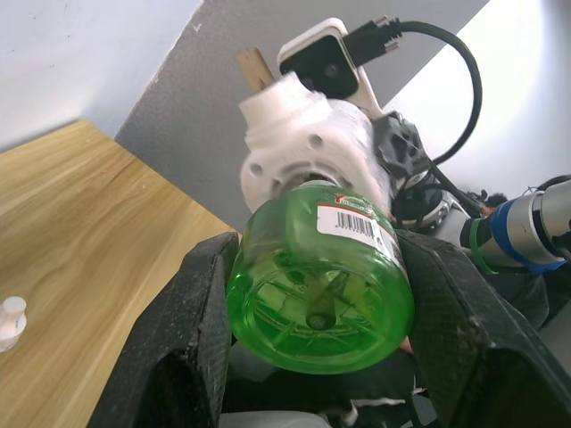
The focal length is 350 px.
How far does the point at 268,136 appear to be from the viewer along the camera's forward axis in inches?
5.11

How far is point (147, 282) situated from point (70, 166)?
6.81 inches

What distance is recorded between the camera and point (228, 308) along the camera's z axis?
0.271 feet

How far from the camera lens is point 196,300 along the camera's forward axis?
0.214 ft

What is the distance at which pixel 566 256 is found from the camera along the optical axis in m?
0.239

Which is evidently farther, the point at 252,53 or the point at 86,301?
the point at 86,301

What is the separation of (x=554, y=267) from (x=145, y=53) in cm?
58.1

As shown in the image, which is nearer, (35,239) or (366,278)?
(366,278)

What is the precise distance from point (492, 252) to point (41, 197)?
0.414 m

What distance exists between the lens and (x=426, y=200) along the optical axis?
292 mm

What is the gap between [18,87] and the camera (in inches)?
12.72

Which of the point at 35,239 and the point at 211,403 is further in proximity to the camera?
the point at 35,239

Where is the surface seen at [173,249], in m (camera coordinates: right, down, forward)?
(-0.130, 0.044, 0.417)

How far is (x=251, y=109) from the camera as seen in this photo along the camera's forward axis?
127mm

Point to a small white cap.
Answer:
(11, 322)

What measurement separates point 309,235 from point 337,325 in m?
0.024

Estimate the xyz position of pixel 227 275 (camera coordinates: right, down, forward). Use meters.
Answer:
(-0.013, 0.015, 0.084)

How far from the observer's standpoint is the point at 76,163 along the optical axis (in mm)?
415
